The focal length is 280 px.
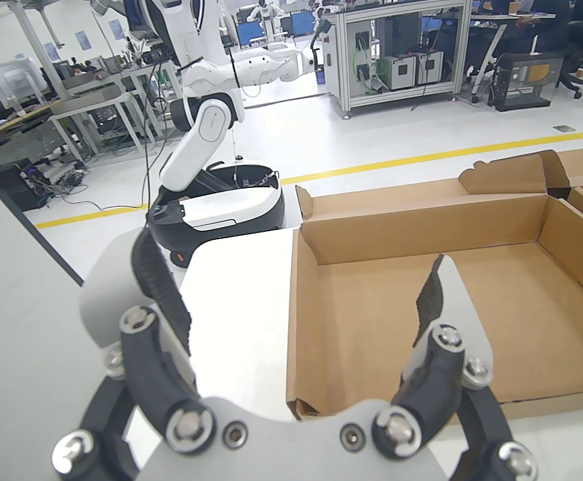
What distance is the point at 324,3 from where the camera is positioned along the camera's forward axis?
329.7cm

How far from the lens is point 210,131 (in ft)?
4.036

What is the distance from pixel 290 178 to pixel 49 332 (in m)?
1.902

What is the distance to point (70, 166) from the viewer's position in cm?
335.6

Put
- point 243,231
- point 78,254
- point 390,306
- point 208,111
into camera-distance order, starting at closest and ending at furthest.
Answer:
point 390,306, point 208,111, point 243,231, point 78,254

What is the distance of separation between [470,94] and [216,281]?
11.486 feet

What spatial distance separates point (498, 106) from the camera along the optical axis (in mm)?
2474

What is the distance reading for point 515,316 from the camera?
0.274 metres

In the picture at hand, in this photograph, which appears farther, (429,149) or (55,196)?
(55,196)

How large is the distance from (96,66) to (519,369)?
17.026 feet

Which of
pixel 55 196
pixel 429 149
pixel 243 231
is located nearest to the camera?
pixel 243 231

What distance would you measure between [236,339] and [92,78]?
431.3 centimetres

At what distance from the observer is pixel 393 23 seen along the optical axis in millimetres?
2688

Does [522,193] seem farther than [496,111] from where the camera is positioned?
No

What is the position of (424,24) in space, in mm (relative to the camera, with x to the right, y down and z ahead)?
(1572, -2545, 3113)

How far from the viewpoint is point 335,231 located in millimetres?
365

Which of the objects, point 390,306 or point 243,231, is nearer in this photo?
point 390,306

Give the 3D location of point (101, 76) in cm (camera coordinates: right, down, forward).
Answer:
(-228.4, -196.7, 318.4)

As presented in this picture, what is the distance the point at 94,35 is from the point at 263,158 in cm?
408.7

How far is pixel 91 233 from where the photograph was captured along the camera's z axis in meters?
2.097

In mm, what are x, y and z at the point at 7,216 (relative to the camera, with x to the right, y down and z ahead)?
(-435, -37, 397)

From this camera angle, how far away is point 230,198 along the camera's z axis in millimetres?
1394

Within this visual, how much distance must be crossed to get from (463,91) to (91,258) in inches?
150.30
